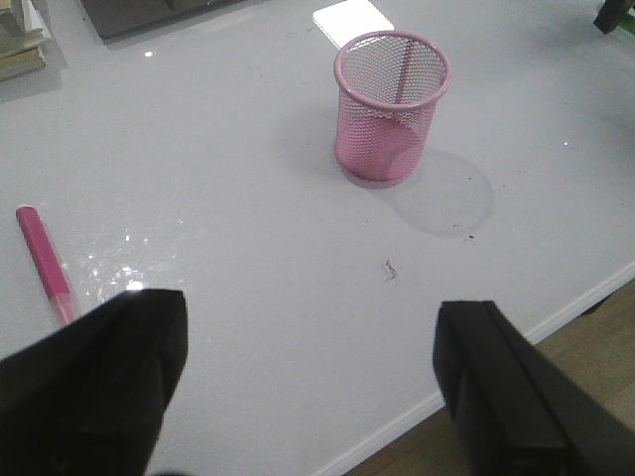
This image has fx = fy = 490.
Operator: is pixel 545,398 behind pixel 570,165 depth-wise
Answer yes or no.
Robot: no
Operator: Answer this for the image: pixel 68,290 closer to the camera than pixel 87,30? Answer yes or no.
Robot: yes
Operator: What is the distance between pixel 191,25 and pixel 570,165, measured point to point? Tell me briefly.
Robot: Looks like 16.8 inches.
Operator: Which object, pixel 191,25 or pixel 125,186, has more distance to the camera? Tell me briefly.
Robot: Farther: pixel 191,25
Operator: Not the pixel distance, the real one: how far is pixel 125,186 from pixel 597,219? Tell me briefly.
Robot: It's about 16.1 inches.
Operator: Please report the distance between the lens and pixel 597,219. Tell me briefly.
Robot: Maybe 16.4 inches.
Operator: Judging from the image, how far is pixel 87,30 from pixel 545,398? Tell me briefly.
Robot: Estimated: 24.0 inches.
